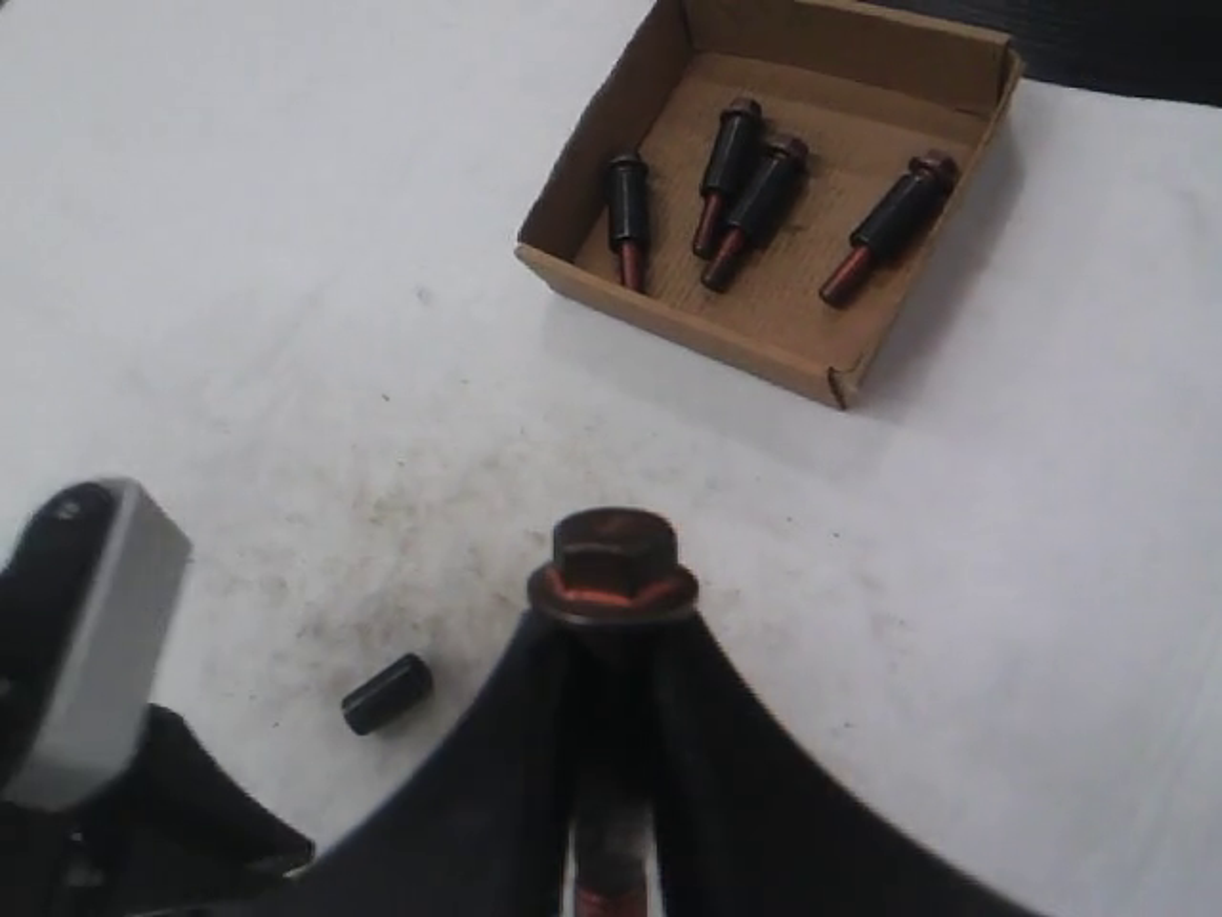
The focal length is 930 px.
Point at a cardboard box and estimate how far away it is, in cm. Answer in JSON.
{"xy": [875, 85], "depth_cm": 41.2}
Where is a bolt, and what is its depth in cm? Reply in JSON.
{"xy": [923, 190], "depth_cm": 37.4}
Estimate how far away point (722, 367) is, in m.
0.40
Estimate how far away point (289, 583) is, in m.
0.43
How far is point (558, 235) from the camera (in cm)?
42.4
